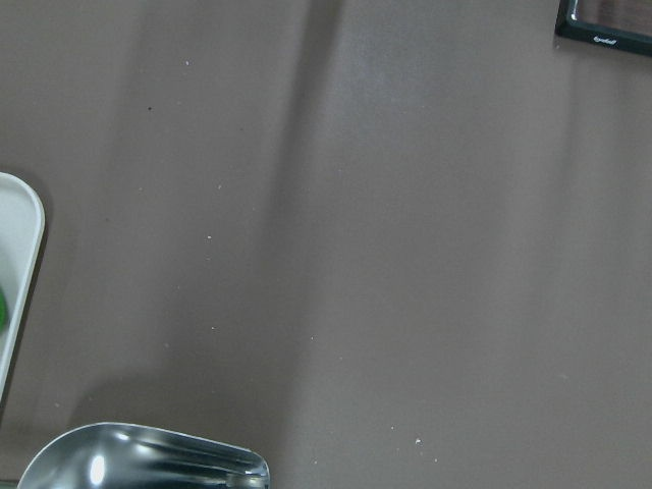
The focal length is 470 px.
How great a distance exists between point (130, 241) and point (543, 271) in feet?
0.960

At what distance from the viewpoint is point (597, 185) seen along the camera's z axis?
13.23 inches

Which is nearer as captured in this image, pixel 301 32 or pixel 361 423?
pixel 361 423

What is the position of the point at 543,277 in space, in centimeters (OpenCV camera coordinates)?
(15.2, 2.4, 33.1)

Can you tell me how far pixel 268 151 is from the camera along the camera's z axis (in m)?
0.340

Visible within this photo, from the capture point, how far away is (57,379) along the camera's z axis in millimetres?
328

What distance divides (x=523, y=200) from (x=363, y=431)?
19.7 cm

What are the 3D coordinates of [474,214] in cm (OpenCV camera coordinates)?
(10.4, -2.0, 33.5)

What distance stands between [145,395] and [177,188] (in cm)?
14.6

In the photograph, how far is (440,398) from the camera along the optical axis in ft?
1.063

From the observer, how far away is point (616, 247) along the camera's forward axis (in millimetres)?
332

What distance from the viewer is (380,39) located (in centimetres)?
34.7

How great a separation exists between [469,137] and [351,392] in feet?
0.655

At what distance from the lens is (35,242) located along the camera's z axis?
12.94 inches

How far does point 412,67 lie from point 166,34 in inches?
7.20

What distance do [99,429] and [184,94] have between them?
23.3cm

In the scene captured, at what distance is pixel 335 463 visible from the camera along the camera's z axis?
1.053ft

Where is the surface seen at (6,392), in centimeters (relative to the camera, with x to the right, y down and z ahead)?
(-22.4, 10.4, 32.7)

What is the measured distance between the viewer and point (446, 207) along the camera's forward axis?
0.336 m
